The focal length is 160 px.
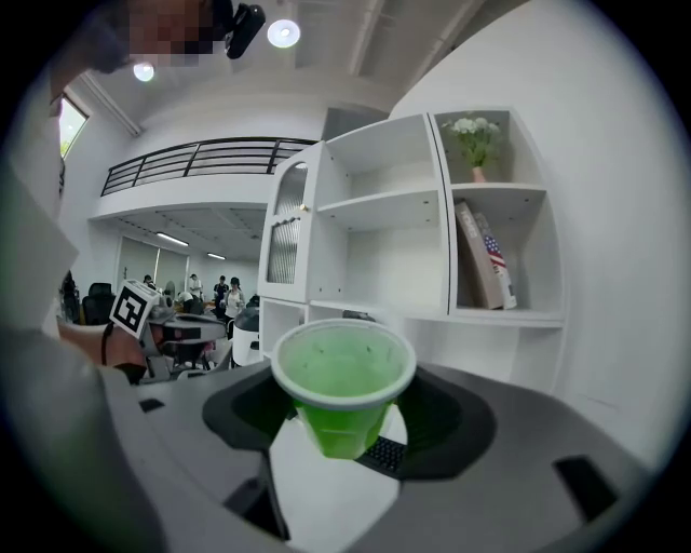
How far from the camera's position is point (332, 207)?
51.1 cm

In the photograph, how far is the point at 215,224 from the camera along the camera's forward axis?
2.699m

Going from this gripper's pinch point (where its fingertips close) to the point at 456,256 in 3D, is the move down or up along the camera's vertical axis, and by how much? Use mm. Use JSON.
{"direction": "up", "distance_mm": 98}

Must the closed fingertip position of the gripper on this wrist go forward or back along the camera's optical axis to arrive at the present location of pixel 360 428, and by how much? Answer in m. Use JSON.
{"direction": "back", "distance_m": 0.044}

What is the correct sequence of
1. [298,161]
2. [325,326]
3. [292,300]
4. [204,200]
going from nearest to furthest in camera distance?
[325,326]
[292,300]
[298,161]
[204,200]

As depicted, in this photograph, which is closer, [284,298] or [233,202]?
[284,298]

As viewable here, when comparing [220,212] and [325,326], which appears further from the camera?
[220,212]

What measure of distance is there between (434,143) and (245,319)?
1488 mm

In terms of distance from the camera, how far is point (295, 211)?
1.895 ft

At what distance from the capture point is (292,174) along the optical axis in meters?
0.634

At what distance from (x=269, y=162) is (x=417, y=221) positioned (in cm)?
264.4

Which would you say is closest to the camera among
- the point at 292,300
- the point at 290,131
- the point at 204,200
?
the point at 292,300

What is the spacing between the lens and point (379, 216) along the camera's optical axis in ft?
1.798

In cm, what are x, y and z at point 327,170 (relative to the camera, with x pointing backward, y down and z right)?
(-59.3, -43.2, -7.7)

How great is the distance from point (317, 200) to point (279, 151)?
8.421ft

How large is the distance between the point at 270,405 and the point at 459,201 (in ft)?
1.738

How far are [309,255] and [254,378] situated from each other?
0.490 meters

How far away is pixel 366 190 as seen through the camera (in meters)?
0.726

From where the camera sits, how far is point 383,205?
473mm

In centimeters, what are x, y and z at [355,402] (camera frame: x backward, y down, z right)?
(-5.2, 4.7, 0.3)

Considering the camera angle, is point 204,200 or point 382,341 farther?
point 204,200

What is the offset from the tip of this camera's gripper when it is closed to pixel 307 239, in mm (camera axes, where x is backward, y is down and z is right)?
(-425, -177, -125)

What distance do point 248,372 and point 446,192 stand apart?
0.478 metres

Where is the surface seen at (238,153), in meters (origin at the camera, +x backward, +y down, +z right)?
(-2.015, -2.013, -1.783)

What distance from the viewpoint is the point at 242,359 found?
1.059 metres

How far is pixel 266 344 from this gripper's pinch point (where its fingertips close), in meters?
0.713

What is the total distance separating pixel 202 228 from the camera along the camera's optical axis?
2907mm
